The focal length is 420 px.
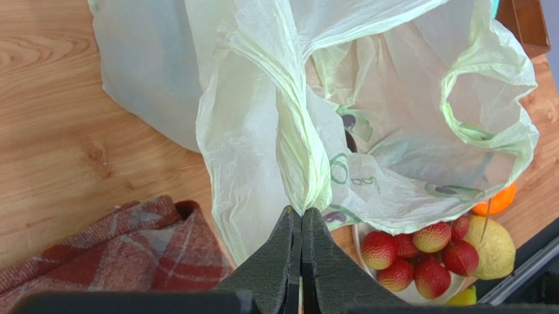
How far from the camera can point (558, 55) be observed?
2.529ft

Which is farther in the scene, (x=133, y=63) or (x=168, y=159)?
(x=168, y=159)

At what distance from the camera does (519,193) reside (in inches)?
24.70

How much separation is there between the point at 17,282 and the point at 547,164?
0.752 m

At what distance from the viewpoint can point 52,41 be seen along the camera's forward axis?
1.138 feet

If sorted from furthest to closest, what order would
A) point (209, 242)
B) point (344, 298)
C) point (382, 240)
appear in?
point (382, 240) → point (209, 242) → point (344, 298)

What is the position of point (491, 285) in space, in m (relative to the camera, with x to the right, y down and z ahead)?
(0.306, 0.186, 0.574)

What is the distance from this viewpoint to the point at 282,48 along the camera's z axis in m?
0.147

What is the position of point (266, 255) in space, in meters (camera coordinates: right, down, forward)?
(-0.003, 0.024, 0.100)

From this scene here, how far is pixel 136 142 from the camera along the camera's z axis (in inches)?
14.32

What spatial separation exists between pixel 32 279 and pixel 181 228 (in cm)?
9.9

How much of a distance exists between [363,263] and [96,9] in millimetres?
355

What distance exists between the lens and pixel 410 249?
1.471 ft

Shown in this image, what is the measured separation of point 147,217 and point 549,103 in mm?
726

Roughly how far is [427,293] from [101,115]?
373 millimetres

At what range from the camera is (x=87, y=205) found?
1.105 ft

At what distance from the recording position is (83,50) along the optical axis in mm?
357

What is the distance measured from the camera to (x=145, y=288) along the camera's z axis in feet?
1.042

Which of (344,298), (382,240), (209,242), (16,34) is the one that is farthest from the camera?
(382,240)

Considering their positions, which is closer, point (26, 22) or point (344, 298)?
point (344, 298)

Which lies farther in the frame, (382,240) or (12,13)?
(382,240)

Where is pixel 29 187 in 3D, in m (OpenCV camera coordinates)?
(-0.188, 0.023, 0.321)

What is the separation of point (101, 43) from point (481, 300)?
1.814 feet
